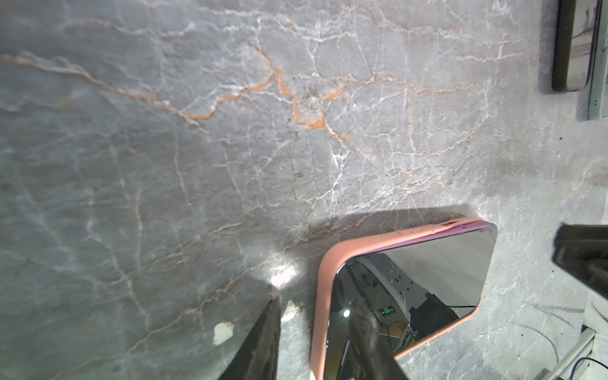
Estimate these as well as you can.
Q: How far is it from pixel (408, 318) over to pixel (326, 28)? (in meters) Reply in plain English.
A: Taking depth into account, pixel (408, 318) and pixel (326, 28) are 0.155 m apart.
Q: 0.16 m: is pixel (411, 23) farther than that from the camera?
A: No
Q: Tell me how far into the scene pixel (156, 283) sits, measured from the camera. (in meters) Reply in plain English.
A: Pixel (156, 283) has a depth from the camera of 0.076 m.
